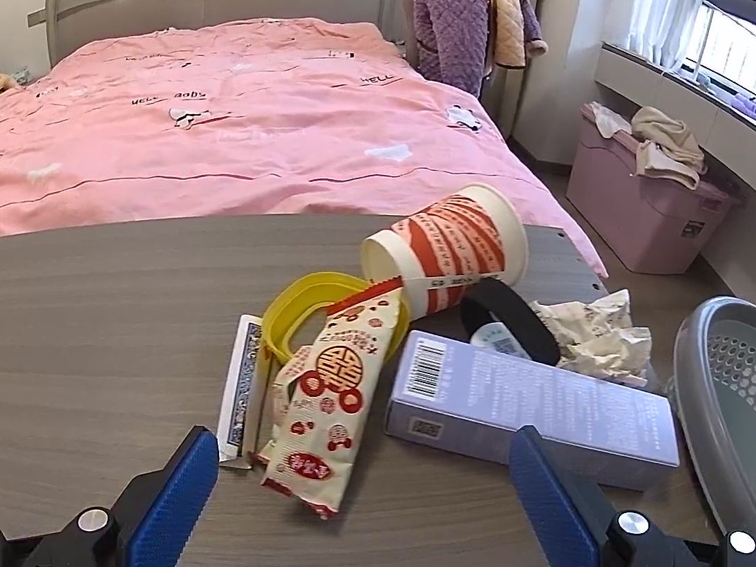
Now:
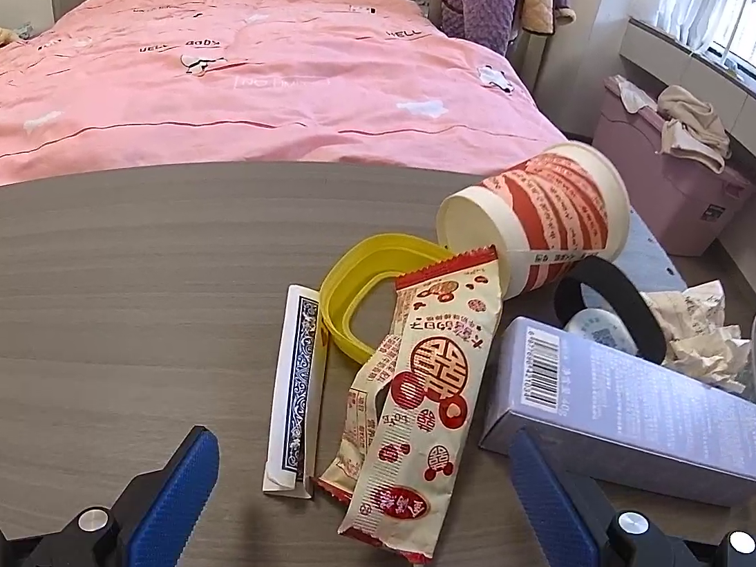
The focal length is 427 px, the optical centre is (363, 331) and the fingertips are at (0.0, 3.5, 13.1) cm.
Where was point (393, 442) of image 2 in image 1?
[301, 420]
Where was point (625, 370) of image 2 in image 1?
[508, 368]
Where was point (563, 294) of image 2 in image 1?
[468, 313]
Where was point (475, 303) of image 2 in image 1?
[374, 320]
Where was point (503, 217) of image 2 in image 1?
[401, 252]
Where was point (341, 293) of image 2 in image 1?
[282, 320]
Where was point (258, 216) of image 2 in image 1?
[225, 262]
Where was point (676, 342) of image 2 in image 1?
[575, 346]
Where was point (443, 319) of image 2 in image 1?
[347, 333]
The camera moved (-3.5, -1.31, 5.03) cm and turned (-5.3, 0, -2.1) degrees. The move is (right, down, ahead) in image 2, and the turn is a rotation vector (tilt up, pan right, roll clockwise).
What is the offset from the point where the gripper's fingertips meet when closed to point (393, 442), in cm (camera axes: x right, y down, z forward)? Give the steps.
Match in image 1: (301, 420)
Lens distortion: small
Without the rotation = (301, 420) rotated by (5.3, 0, 2.1) degrees = (299, 377)
Shift in x = 299 - 393 = -94 px
Pixels from centre = 299 - 363 = -64 px
Depth = (focal length * move right - pixels from centre * move ahead) / shift = (427 * (-3.5) - (-64) * 5.03) / (-94) = (-1494.5 - (-321.92)) / (-94) = -1172.58 / (-94) = 12.5 cm
Right of the camera = (x - centre x) * depth / focal length = (393 - 363) * 12.5 / 427 = 0.9 cm
Down from the camera = (y - centre y) * depth / focal length = (442 - 331) * 12.5 / 427 = 3.2 cm
From the fingertips = (right, down, depth) - fingertips = (0.9, 3.2, 12.5) - (0.0, 3.5, 13.1) = (0.9, -0.3, -0.6) cm
Between the fingers? yes
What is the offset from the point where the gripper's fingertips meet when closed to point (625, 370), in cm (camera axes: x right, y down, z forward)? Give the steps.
Match in image 1: (508, 368)
Lens distortion: too large to triangulate
Estimated depth ~ 14.5 cm
Right of the camera ~ 10.4 cm
Down from the camera ~ 1.5 cm
From the fingertips = (right, down, depth) - fingertips = (10.4, 1.5, 14.5) - (0.0, 3.5, 13.1) = (10.4, -2.0, 1.4) cm
Between the fingers? no
